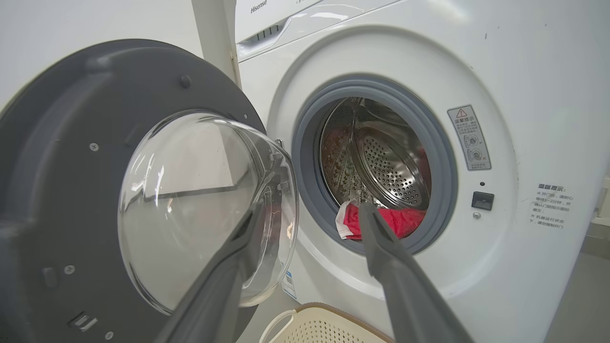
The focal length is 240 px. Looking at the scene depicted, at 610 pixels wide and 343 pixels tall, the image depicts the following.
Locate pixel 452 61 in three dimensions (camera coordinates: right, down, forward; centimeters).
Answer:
(16.3, -12.2, 25.4)

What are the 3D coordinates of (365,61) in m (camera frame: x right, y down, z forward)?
(0.086, -0.155, 0.329)

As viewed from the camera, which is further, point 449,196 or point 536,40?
point 449,196

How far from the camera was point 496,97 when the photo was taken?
231mm

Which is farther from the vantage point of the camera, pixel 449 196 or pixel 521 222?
pixel 449 196

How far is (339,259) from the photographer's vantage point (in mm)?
505

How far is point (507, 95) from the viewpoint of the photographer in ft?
0.74

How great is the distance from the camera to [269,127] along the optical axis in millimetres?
515

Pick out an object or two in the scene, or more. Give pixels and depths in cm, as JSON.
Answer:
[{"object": "clothes", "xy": [405, 221], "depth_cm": 42.8}]

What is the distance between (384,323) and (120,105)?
531mm

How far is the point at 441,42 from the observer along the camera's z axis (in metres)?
0.25

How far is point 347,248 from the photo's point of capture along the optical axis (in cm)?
48.4

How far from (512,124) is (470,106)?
4.7cm

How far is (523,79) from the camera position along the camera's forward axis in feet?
0.70

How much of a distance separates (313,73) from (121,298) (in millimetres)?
387

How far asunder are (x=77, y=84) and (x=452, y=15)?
0.36 metres

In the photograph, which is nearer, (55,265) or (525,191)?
(55,265)

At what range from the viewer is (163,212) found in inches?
8.88
